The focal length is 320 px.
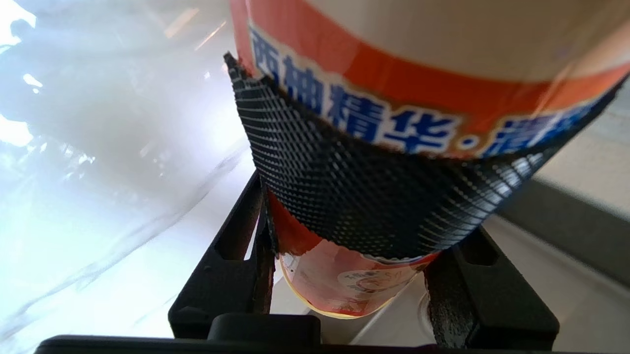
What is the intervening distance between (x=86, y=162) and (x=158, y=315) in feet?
0.902

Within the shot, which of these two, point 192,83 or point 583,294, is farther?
point 583,294

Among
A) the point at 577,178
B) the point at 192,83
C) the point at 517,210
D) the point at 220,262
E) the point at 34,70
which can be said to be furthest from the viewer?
the point at 517,210

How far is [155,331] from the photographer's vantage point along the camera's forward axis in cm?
49.1

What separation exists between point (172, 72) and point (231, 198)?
0.627 ft

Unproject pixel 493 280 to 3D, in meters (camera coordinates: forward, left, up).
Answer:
(0.083, -0.046, -0.026)

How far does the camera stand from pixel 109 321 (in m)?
0.431

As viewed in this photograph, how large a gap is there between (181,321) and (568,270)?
746 mm

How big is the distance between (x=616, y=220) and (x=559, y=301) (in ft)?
0.706

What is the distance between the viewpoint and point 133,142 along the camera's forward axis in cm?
34.2

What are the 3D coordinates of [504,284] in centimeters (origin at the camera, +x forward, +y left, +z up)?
(8.2, -4.8, -2.7)

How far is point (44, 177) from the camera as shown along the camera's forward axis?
0.306m

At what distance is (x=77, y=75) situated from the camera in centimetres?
28.8

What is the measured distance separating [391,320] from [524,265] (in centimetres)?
29.2

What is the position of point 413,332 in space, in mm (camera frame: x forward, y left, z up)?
(661, -200, -314)

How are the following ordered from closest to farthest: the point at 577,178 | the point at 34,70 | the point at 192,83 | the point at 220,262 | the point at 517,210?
the point at 220,262 → the point at 34,70 → the point at 192,83 → the point at 577,178 → the point at 517,210

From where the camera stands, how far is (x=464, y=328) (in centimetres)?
8.0

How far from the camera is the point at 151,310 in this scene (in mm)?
467

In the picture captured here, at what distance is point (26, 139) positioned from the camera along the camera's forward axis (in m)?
0.286

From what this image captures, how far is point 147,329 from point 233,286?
0.503 m

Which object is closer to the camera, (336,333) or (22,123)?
(22,123)

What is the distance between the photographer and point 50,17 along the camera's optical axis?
10.25 inches

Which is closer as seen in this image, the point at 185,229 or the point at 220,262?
the point at 220,262
